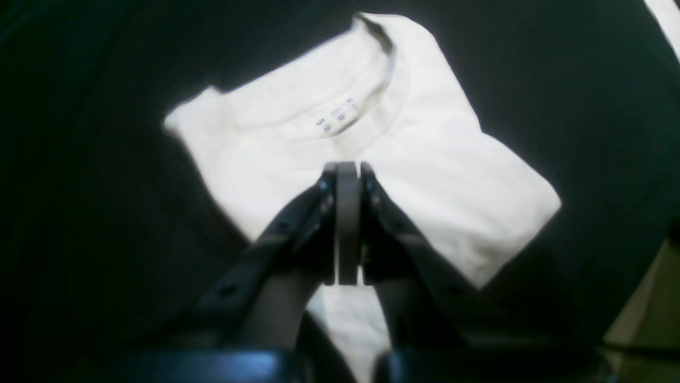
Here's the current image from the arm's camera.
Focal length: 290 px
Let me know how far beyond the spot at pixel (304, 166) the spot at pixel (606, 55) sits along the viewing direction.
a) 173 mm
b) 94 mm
b) 94 mm
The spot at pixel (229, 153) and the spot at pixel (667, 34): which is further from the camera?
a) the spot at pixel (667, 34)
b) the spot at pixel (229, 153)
a) the spot at pixel (667, 34)
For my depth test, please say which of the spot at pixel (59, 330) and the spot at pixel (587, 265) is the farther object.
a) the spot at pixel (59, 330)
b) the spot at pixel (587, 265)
b) the spot at pixel (587, 265)
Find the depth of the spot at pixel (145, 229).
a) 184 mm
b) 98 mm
a) 184 mm
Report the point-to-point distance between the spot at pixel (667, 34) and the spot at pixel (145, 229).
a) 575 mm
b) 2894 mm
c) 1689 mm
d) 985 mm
a) 575 mm
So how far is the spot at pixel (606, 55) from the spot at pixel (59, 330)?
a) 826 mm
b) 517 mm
b) 517 mm
